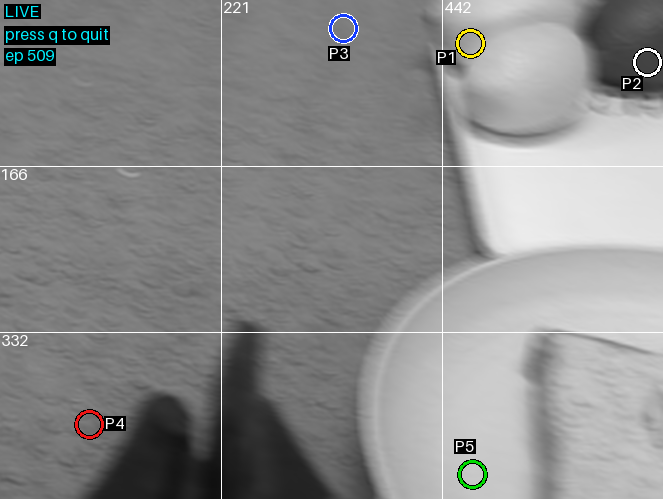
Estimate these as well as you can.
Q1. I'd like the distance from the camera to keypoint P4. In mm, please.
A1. 354

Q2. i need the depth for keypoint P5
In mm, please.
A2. 353

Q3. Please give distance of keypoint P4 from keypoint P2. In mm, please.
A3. 378

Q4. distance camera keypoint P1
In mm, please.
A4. 580

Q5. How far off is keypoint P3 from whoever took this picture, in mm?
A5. 663

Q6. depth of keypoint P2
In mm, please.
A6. 586

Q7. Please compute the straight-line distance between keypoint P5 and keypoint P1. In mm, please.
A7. 295

